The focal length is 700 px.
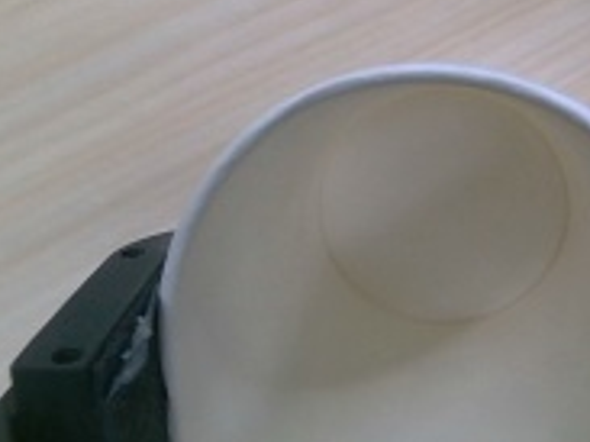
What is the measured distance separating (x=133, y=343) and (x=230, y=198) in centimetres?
2.0

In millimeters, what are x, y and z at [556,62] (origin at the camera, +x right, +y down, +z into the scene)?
(84, -51, 219)

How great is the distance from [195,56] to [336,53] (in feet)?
0.146

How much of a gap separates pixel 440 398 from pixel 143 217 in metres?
0.119

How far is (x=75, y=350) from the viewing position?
0.071 metres

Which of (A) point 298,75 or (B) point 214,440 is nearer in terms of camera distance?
(B) point 214,440

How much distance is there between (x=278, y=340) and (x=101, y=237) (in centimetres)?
11.1

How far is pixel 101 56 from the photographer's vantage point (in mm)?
223

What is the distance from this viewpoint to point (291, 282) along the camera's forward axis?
0.113 meters

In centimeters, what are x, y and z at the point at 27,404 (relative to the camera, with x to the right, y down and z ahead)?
(-2.6, 1.8, 6.9)

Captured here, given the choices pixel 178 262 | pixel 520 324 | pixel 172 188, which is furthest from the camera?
pixel 172 188

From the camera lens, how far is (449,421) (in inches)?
4.04

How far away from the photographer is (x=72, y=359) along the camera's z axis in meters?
0.071

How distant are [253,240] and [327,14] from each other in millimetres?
150

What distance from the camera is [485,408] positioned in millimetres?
103

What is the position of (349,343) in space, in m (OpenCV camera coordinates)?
(0.009, 0.021, 0.118)

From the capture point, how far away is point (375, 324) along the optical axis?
0.126m

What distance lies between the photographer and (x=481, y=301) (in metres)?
0.130

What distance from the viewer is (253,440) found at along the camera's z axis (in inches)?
3.61

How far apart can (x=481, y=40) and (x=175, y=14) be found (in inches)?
3.89

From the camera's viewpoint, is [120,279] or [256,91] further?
[256,91]

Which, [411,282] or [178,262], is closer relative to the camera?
[178,262]

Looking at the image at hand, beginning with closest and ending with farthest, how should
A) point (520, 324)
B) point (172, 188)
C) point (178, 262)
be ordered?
point (178, 262), point (520, 324), point (172, 188)
